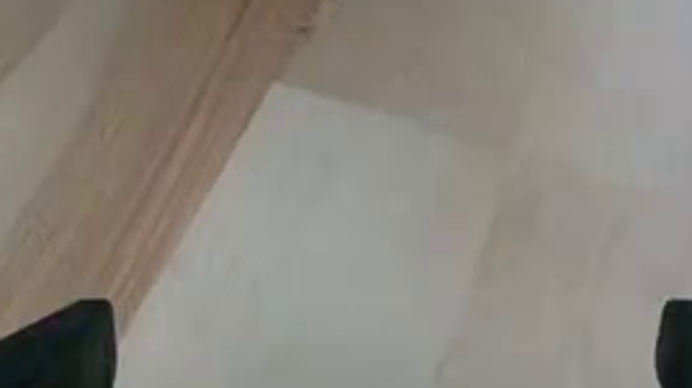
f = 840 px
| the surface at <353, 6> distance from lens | 0.166 meters |
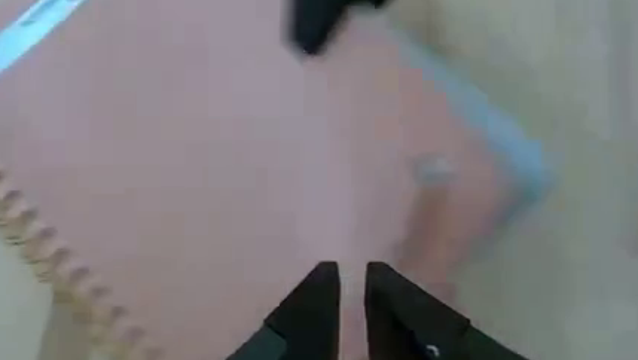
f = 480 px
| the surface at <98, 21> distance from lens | 0.178 meters |
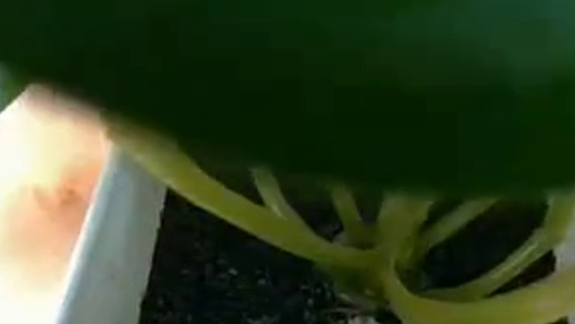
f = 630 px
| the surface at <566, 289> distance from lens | 0.077 meters |
